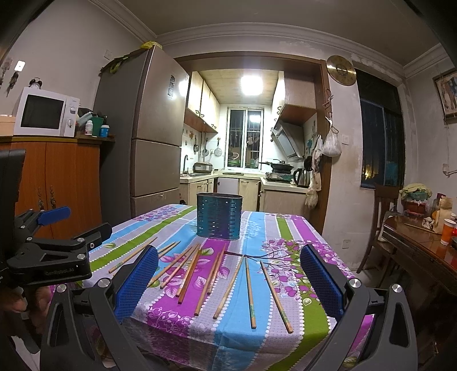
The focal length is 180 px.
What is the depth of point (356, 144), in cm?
126.9
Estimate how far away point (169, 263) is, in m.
0.389
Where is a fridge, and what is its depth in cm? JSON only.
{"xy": [142, 101], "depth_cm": 85.8}
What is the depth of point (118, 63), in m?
0.867
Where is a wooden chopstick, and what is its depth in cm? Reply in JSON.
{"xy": [283, 314], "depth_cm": 23.0}
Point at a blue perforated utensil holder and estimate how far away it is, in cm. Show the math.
Location: (218, 210)
Opposite edges: (197, 214), (240, 217)
Apparent span = √((240 − 197)² + (217 − 214)²) = 43 px
Physical span ≈ 14.2 cm
Depth = focal length × physical span / apparent span = 180 × 14.2 / 43 = 59.4 cm
